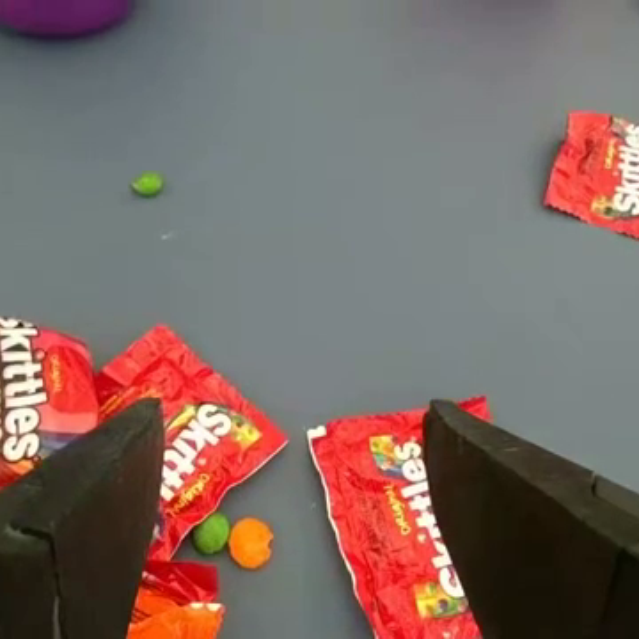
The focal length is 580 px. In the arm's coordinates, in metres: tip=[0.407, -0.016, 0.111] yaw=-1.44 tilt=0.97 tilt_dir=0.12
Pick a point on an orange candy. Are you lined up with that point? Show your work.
Orange candy: at (251, 535)
Where the gripper would land, going straight down: (271, 557)
Offset right in the image ≈ -0.007 m
Offset up in the image ≈ 0.007 m
Image right, in the arm's axes = (cos(yaw), sin(yaw)) = (cos(-1.44), sin(-1.44)) = (0.130, -0.991)
Image up, in the arm's axes = (-sin(yaw), cos(yaw)) = (0.991, 0.130)
Move = offset right × image right + offset up × image up = -0.007 × (0.130, -0.991) + 0.007 × (0.991, 0.130) = (0.006, 0.008) m
Target = tip + move = (0.407, -0.016) + (0.006, 0.008) = (0.413, -0.008) m
Length of the move = √(0.006² + 0.008²) = 0.010 m
Lined up (within 0.02 m)? 0.010 < 0.02, so yes
